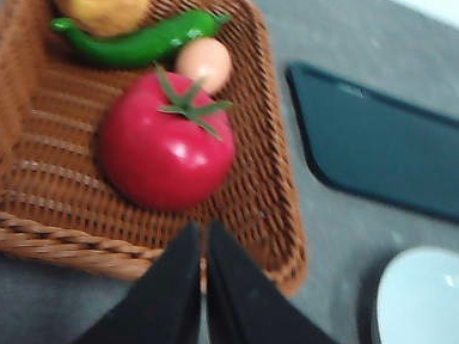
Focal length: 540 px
1. Picture-wise, is the green pepper at <153, 43> up or down from the plate at <453, 327>?
up
2. Is the direct distance between the glossy red tomato at <159, 157> and the gripper's fingertips at most 24 centimetres?
Yes.
3. is the wicker basket at <16, 184> left of your jaws?
Yes.
4. In the wrist camera image, does the plate at <453, 327> need to be moved right or left to be at the egg at <203, 59>?
left
5. Which side of the wicker basket at <16, 184> is the green pepper at <153, 43> on in the image, left or right?
right
6. Which direction in the image, down or up, should the plate at <453, 327> be moved toward the wicker basket at <16, 184>?
up
